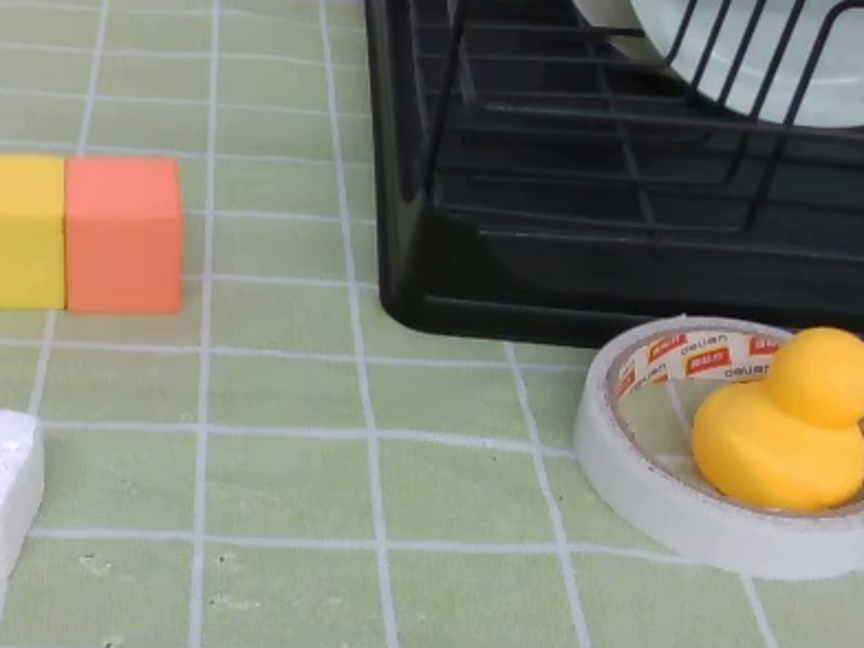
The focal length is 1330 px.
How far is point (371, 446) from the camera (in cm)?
38.2
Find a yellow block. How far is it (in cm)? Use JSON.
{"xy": [7, 225], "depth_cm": 40.0}
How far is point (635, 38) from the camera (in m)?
0.53
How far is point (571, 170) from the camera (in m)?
0.47
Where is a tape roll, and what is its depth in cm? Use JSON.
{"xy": [655, 494], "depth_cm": 35.5}
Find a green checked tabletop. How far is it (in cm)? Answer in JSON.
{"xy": [243, 633], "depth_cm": 32.5}
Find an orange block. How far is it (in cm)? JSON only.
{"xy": [124, 230], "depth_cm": 40.3}
